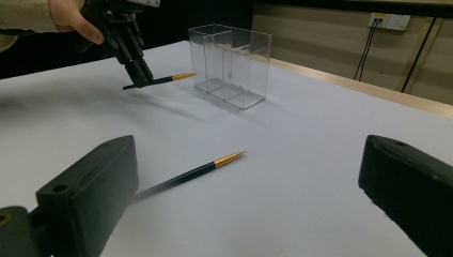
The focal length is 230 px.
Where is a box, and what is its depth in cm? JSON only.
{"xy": [230, 50], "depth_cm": 31.7}
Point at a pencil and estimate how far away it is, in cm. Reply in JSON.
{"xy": [205, 168], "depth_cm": 24.0}
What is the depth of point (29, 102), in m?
0.388
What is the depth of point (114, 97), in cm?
39.6
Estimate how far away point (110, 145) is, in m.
0.077
